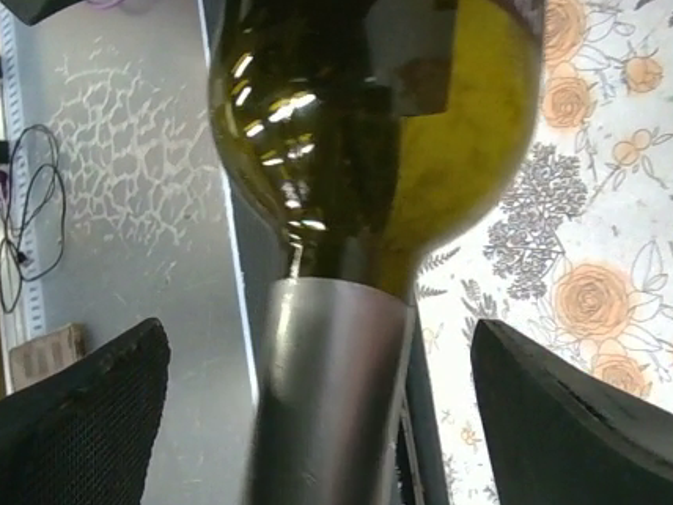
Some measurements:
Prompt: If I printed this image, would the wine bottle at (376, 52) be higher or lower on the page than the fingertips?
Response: Higher.

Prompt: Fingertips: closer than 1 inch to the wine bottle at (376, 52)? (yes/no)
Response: No.

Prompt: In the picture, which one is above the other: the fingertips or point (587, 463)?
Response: The fingertips.

